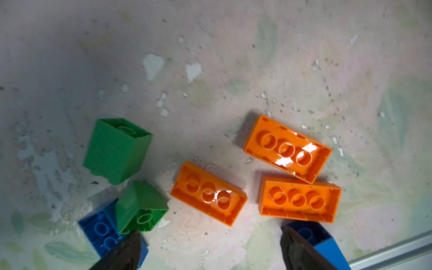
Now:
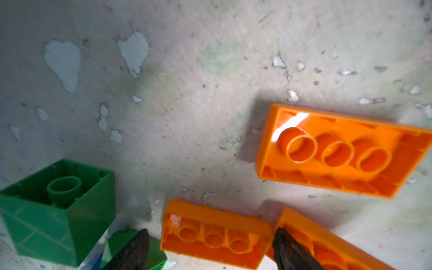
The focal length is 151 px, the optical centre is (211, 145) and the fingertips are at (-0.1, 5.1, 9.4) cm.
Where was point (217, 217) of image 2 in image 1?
[213, 179]
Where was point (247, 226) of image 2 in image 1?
[231, 189]
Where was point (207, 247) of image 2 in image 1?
[201, 201]
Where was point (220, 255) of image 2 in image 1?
[209, 210]
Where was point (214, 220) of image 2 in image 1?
[211, 180]
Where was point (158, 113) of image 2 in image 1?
[195, 105]
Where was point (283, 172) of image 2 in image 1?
[258, 155]
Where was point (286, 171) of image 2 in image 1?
[260, 156]
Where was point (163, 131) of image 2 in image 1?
[194, 116]
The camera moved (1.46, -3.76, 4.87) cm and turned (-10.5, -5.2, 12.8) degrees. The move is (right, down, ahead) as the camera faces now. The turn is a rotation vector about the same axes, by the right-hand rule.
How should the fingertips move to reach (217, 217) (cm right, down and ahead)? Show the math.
Same point in image 1: (213, 179)
Lens distortion: small
With the camera's turn undone = (213, 179) rotated by (10.5, 5.2, -12.8) degrees = (231, 148)
Disparity in y = 148 - 217 = -69 px
Pixels from centre = 148 - 145 = 3 px
Depth = (focal length × move down - pixels from centre × move ahead) / disparity = (151 × (-3.76) - 3 × 4.87) / (-69) = (-567.76 - 14.61) / (-69) = -582.37 / (-69) = 8.4 cm
Right of the camera ≈ 0.4 cm
Down from the camera ≈ 3.8 cm
Offset = (right, down, depth) - fingertips = (0.4, 3.8, 8.4) - (-0.1, 5.1, 9.4) = (0.5, -1.3, -1.0) cm
Is that point where the fingertips would close? maybe
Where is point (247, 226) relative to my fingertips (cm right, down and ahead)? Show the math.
Same point in image 1: (231, 189)
Lens distortion: small
With the camera's turn undone = (231, 189) rotated by (10.5, 5.2, -12.8) degrees = (250, 154)
Disparity in y = 154 - 226 = -72 px
Pixels from centre = 154 - 145 = 9 px
Depth = (focal length × move down - pixels from centre × move ahead) / disparity = (151 × (-3.76) - 9 × 4.87) / (-72) = (-567.76 - 43.83) / (-72) = -611.59 / (-72) = 8.5 cm
Right of the camera ≈ 2.0 cm
Down from the camera ≈ 4.3 cm
Offset = (right, down, depth) - fingertips = (2.0, 4.3, 8.5) - (-0.1, 5.1, 9.4) = (2.1, -0.8, -0.9) cm
Is that point where the fingertips would close? maybe
